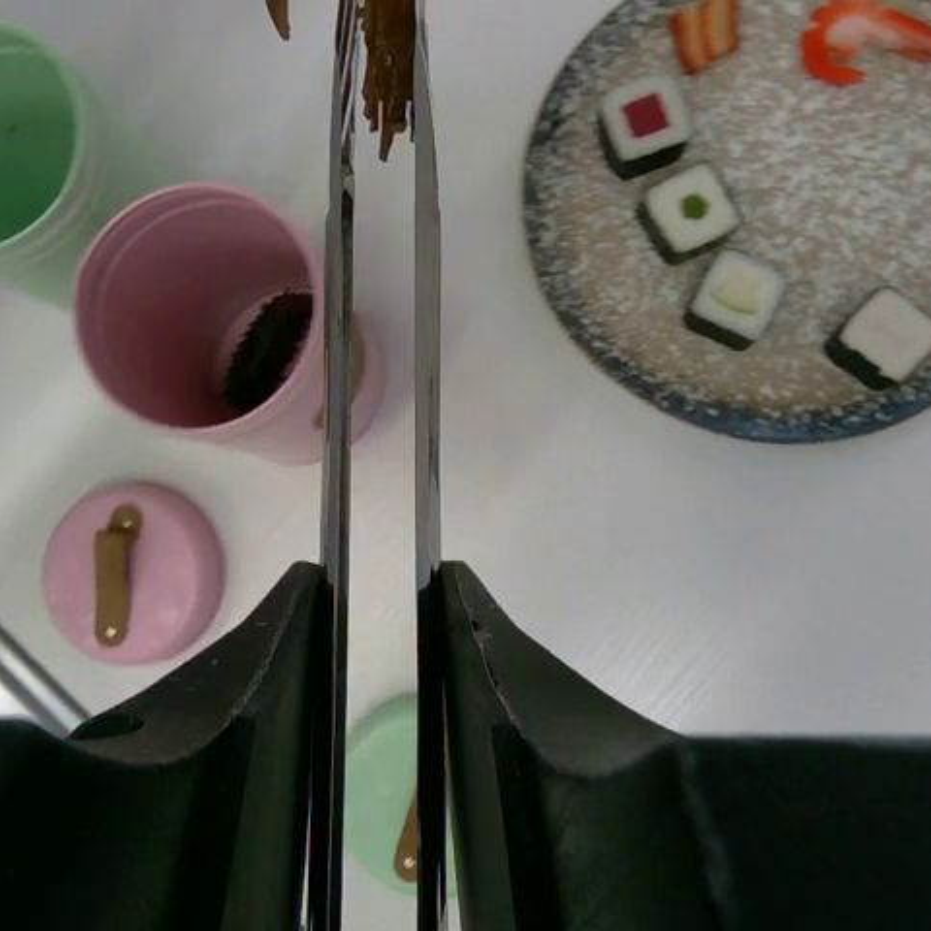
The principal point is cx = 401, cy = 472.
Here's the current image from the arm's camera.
Estimate where the food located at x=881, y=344 is relative to the camera in 3D, returning x, y, z in inches with axes x right, y down, z forward.
Answer: (9.5, -2.5, 14.9)
What translation vector, in inches, points from the camera to the green cup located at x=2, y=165? Axes: x right, y down, z forward.
Answer: (-8.2, -6.3, 15.5)
